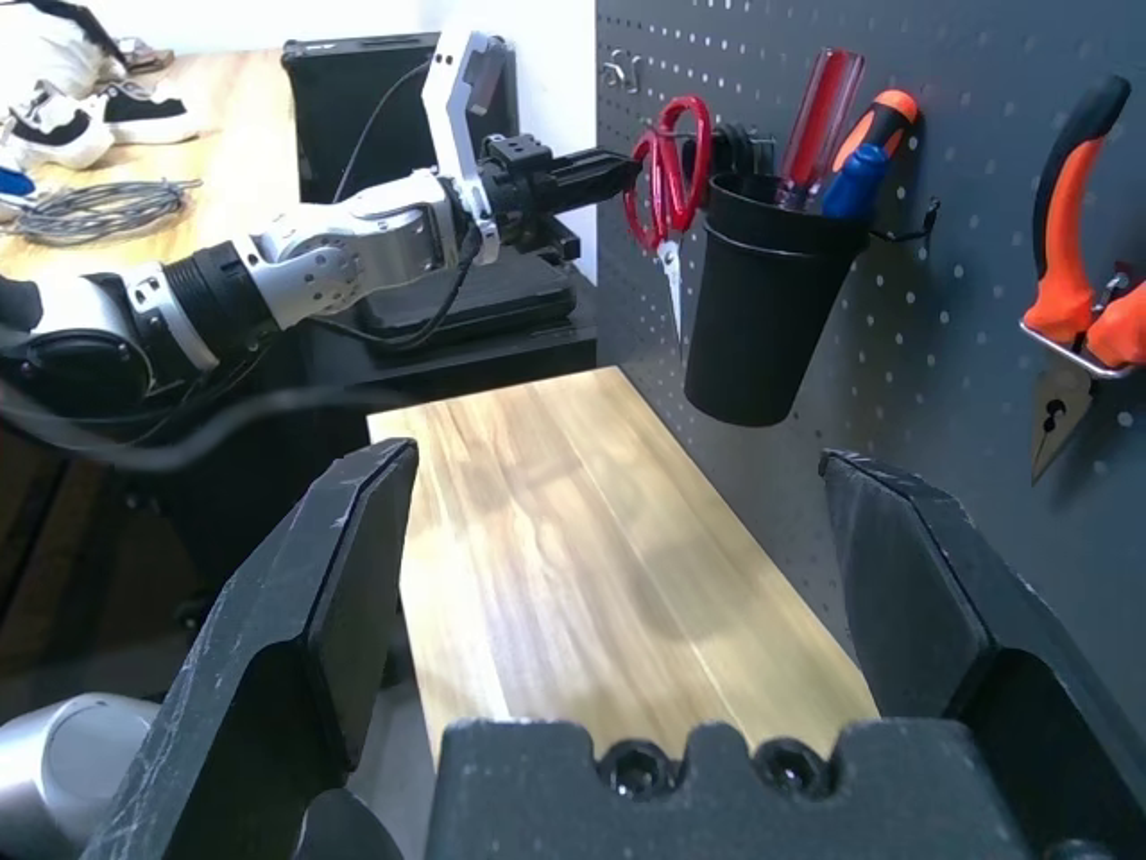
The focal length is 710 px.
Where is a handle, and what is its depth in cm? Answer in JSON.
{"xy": [1060, 314], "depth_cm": 25.7}
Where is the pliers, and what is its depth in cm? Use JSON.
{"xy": [1093, 332], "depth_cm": 25.2}
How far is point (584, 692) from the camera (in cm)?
47.6
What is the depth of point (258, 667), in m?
0.074
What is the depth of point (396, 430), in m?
0.728
